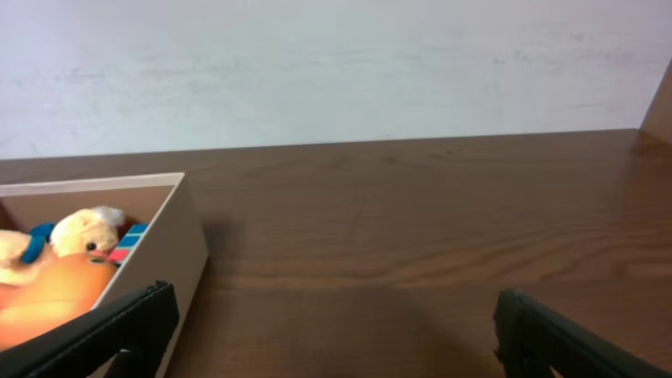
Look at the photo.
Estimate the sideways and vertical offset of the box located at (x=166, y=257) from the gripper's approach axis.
13.3cm to the left; 9.1cm down

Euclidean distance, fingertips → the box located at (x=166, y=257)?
Around 21.9cm

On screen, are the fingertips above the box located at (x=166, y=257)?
No

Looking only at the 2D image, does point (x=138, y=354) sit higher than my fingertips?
No

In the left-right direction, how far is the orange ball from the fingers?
19.2cm to the left

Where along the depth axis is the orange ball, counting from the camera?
Around 22.5cm

